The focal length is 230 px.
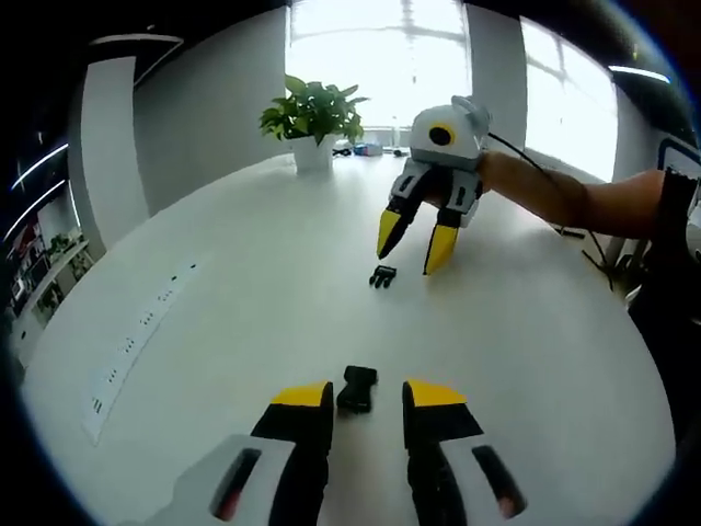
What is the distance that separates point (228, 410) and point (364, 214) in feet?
1.063

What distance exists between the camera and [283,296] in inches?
8.19

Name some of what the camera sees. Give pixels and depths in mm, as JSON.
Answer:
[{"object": "potted plant", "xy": [312, 121], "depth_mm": 586}, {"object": "white table", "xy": [218, 230], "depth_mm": 354}]

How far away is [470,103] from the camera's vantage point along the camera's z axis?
7.00 inches

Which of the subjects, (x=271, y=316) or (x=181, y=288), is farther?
(x=181, y=288)

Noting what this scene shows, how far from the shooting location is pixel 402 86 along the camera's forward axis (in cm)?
154.2

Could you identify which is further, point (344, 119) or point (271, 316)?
point (344, 119)

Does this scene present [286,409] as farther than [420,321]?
No

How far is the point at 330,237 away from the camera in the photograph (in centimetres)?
30.2

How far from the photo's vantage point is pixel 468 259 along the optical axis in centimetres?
24.9

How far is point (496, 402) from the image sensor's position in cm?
11.5

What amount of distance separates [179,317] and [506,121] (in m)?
2.554

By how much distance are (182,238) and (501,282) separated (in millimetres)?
517

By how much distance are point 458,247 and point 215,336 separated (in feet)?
0.930

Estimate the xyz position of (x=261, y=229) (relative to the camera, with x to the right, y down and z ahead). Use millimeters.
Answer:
(-157, -72, 337)

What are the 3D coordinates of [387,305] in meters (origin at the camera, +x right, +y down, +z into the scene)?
(0.022, 0.025, 0.196)

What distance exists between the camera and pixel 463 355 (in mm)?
149

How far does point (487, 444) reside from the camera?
0.165 feet
